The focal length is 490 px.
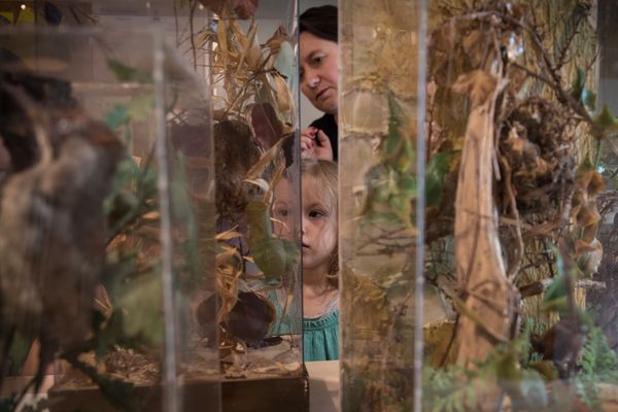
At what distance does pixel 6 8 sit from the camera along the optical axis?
999 mm

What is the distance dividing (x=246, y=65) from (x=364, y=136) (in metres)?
0.40

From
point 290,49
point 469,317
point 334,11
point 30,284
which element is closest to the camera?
point 30,284

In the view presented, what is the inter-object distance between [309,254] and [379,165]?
76 centimetres

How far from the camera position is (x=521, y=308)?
2.15 ft

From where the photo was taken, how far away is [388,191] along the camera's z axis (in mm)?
622

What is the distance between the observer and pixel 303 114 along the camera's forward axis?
151 centimetres

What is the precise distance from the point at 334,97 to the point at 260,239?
25.7 inches

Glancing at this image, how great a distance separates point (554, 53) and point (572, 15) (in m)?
0.06

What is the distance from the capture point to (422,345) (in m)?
0.61

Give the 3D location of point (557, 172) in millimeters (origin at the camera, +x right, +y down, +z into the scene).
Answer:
(328, -44, 640)

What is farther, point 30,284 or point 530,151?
point 530,151

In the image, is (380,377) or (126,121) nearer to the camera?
(126,121)

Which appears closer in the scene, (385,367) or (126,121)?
(126,121)

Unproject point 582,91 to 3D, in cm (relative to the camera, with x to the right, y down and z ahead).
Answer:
(37, -16, 66)

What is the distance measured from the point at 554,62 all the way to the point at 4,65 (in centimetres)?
66

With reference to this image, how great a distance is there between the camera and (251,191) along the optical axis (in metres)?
0.99

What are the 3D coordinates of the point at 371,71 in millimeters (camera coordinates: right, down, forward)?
(93, -200, 722)

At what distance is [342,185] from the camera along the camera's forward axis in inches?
29.6

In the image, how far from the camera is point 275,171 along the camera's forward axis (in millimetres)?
999

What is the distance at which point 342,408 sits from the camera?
0.75 meters

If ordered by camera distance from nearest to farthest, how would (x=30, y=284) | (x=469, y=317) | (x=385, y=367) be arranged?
(x=30, y=284), (x=469, y=317), (x=385, y=367)

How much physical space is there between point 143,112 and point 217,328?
19.3 inches
